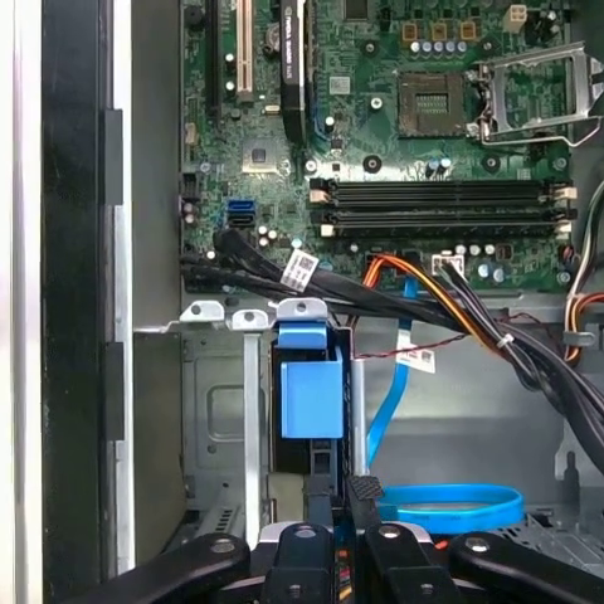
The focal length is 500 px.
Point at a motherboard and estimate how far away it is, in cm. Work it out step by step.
Location: (336, 145)
Endpoints: (183, 147), (568, 147)
Span in pixels = 568 − 183 = 385 px
True span ≈ 24.3 cm
Distance = focal length × true span ÷ span in pixels = 500 × 24.3 ÷ 385 = 31.6 cm
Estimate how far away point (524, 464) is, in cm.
32.7
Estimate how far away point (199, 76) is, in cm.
31.7
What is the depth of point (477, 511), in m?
0.177
